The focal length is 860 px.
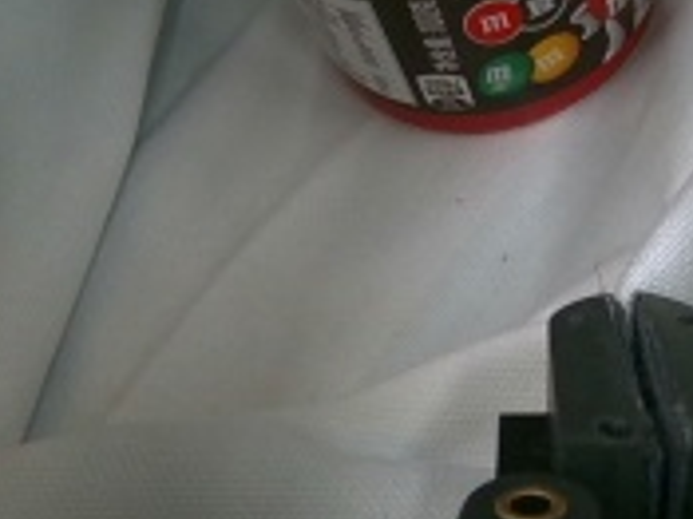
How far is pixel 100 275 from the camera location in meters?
0.161

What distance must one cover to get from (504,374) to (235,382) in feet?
0.168

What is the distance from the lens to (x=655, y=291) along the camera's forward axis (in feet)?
0.314

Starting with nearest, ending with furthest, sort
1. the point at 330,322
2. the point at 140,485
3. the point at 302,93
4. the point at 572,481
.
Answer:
1. the point at 572,481
2. the point at 140,485
3. the point at 330,322
4. the point at 302,93

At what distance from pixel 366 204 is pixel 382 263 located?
0.041 feet

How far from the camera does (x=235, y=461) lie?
0.112 metres

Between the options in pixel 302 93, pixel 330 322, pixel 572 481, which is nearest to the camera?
pixel 572 481

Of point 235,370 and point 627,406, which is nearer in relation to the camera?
point 627,406

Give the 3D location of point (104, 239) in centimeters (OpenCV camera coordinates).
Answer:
(-4.1, -0.3, 16.4)

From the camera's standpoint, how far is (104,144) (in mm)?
163

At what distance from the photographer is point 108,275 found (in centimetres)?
16.1

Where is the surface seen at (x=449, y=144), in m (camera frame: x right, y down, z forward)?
(0.019, -0.020, 0.154)

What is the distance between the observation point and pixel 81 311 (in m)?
0.160

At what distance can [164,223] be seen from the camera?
6.40 inches

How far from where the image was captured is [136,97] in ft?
0.542

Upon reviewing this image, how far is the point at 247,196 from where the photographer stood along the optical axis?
161 mm

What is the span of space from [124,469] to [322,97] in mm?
79

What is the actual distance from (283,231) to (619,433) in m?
0.091

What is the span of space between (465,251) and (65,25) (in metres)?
0.078

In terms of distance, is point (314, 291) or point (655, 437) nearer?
point (655, 437)

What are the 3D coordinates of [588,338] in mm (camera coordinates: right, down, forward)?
(26, 8, 90)

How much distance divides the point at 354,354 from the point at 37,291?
0.178 ft

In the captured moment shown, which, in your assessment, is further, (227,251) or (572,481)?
(227,251)
